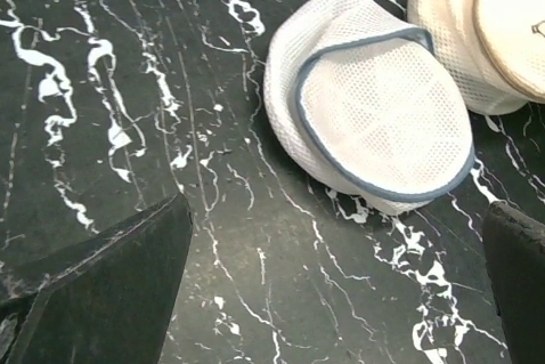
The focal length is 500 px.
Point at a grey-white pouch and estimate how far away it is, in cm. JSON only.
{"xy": [379, 106], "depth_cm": 42.3}
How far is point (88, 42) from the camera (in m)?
0.385
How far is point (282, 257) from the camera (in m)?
0.378
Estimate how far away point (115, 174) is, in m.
0.357
